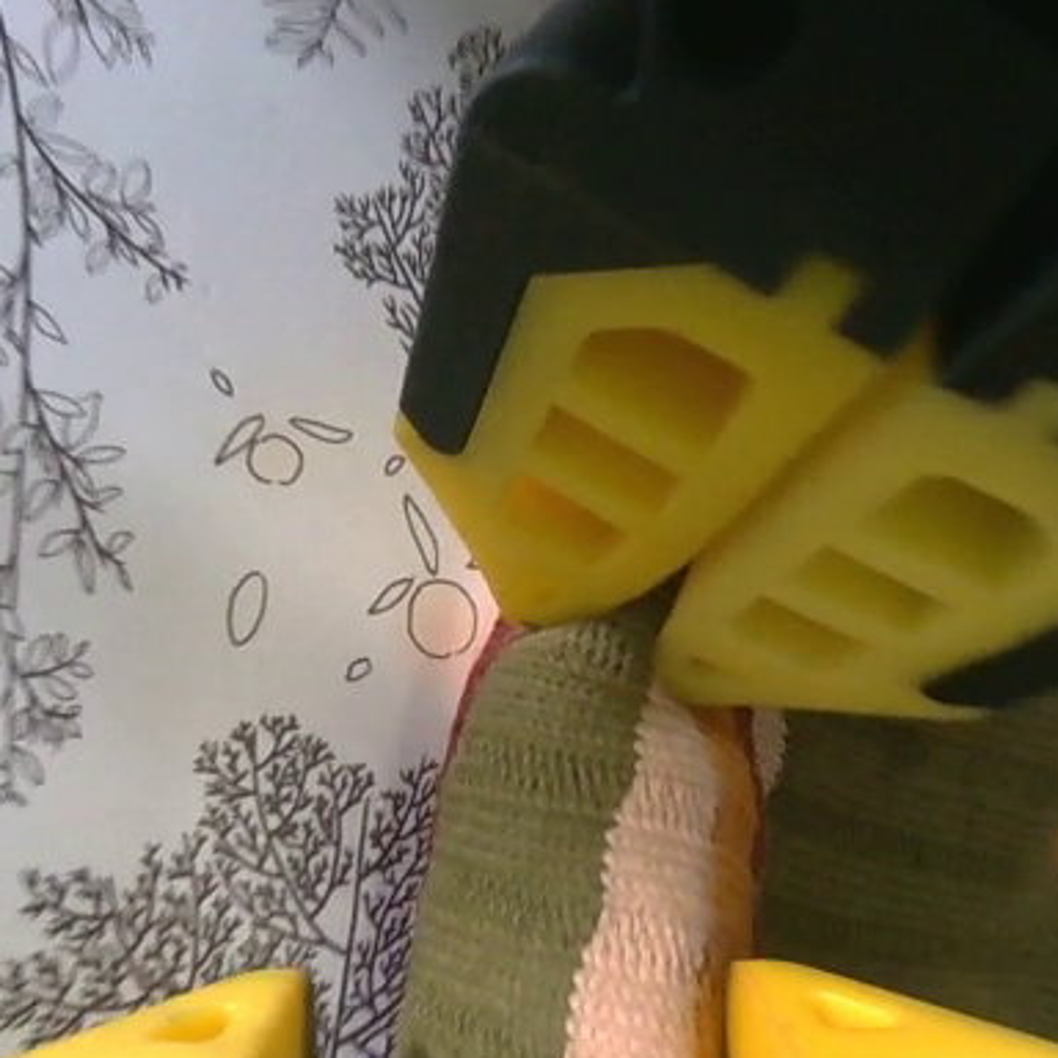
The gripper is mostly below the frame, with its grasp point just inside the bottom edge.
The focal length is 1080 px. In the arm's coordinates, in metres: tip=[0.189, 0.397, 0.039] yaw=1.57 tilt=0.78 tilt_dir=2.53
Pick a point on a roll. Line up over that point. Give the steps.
Roll: pixel (571, 968)
Where the gripper would land: (523, 1018)
Gap right in the picture ≈ 0.002 m
Gap up in the picture ≈ 0.004 m
Picture right, in the arm's axes = (cos(yaw), sin(yaw)) = (cos(1.57), sin(1.57)) = (0.001, 1.000)
Picture up, in the arm's axes = (-sin(yaw), cos(yaw)) = (-1.000, 0.001)
Move = gap right · picture right + gap up · picture up = 0.002 · (0.001, 1.000) + 0.004 · (-1.000, 0.001) = (-0.004, 0.002) m
Target = tip + move = (0.189, 0.397) + (-0.004, 0.002) = (0.185, 0.399) m
Distance to move = √((-0.004)² + 0.002²) = 0.004 m
Lined up to begin with (within 0.02 m)? 0.004 < 0.02, so yes
